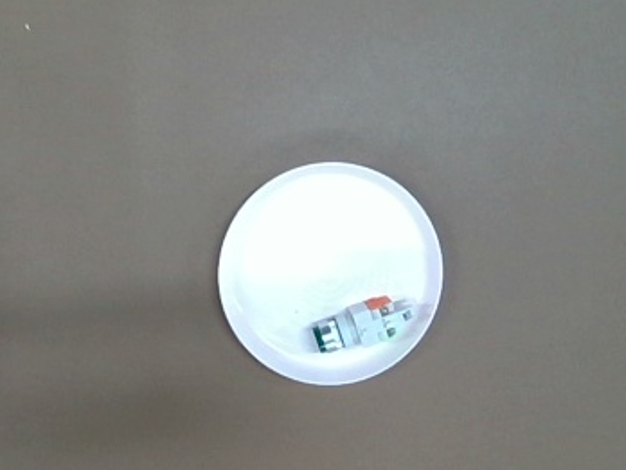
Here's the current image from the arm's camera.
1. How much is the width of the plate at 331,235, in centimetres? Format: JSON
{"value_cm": 18.6}
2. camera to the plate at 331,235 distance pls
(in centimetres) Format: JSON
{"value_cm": 58.5}
